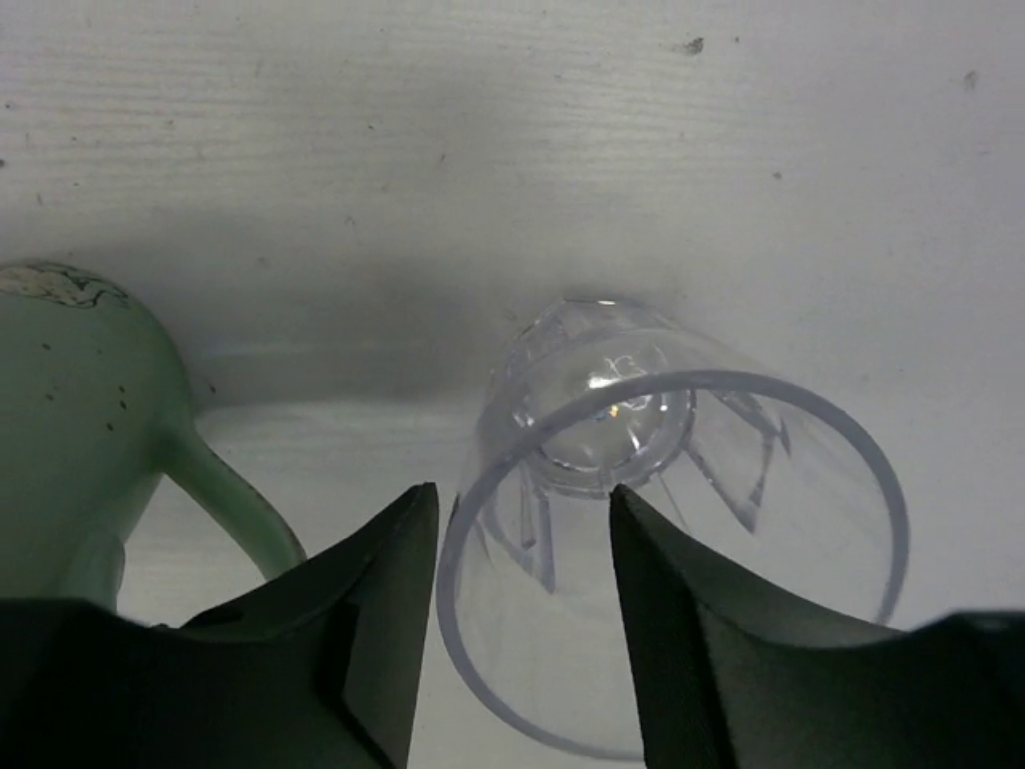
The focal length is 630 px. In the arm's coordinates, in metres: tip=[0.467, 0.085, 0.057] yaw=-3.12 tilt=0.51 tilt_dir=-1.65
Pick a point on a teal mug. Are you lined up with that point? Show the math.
Teal mug: pixel (98, 420)
Spot straight below the gripper: (513, 411)
Gap right in the image ~ -0.087 m
Gap up in the image ~ 0.020 m
Image right, in the arm's axes = (cos(yaw), sin(yaw)) = (cos(-3.12), sin(-3.12)) = (-1.000, -0.022)
Image up, in the arm's axes = (-sin(yaw), cos(yaw)) = (0.022, -1.000)
Move = gap right * image right + gap up * image up = -0.087 * (-1.000, -0.022) + 0.020 * (0.022, -1.000) = (0.087, -0.018) m
Target = tip + move = (0.467, 0.085) + (0.087, -0.018) = (0.554, 0.067) m
Distance to move = sqrt(0.087**2 + (-0.018)**2) = 0.089 m
Lined up (within 0.02 m)? 0.089 >= 0.02, so no
